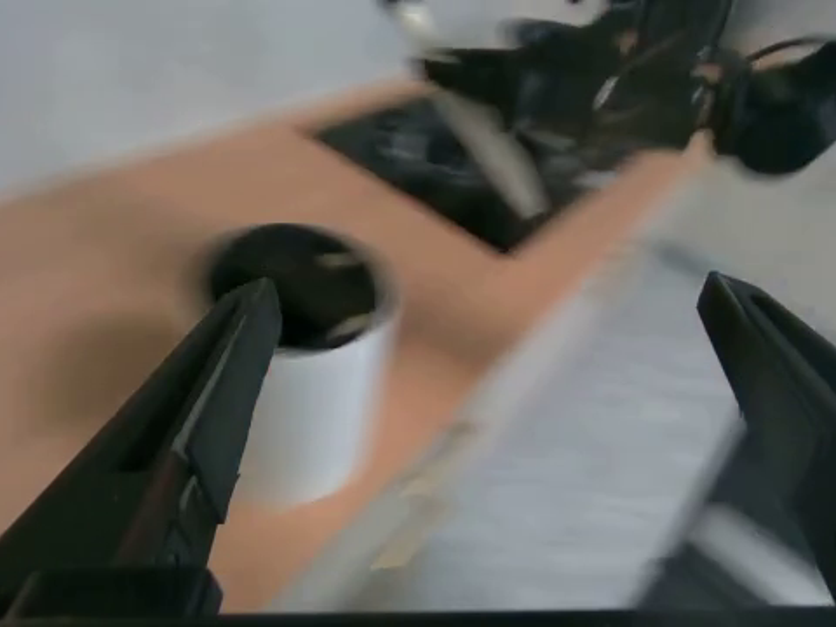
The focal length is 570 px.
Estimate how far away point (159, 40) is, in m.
0.718
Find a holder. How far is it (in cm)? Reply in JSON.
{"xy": [305, 377], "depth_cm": 36.2}
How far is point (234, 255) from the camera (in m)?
0.387
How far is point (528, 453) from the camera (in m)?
1.611
